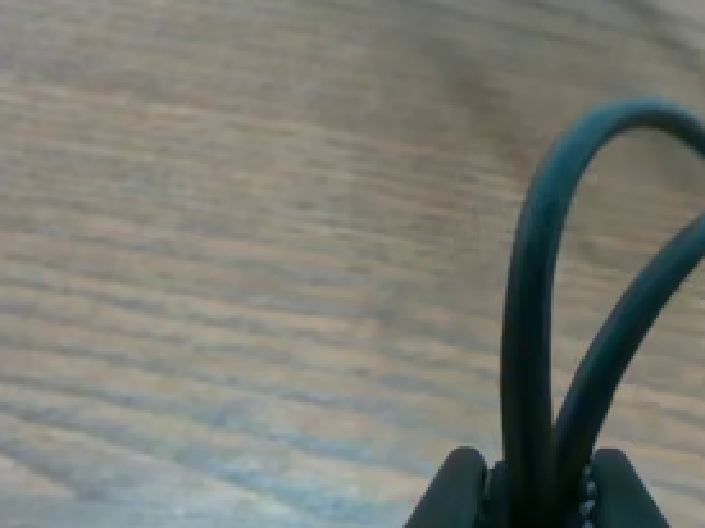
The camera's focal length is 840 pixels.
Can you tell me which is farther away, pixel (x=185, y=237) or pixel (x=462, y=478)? pixel (x=185, y=237)
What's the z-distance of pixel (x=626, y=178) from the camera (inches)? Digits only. 12.6
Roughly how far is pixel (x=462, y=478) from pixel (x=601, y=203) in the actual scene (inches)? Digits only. 10.0
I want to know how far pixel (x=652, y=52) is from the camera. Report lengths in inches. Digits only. 12.9
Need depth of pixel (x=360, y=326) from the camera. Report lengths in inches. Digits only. 12.4
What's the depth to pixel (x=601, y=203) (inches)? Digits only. 12.6
